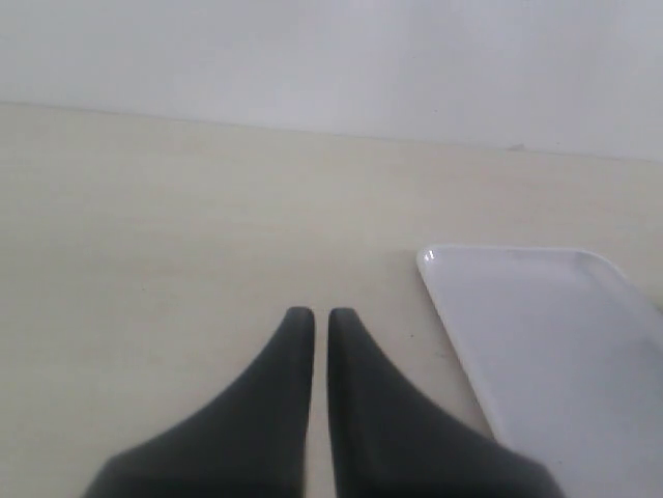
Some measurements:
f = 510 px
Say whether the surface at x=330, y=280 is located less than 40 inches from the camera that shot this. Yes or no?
yes

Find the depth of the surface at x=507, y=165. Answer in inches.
27.4 inches

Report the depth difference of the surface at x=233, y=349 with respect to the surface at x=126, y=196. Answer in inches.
-5.9 inches

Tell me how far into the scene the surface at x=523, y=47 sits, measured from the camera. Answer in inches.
25.9 inches

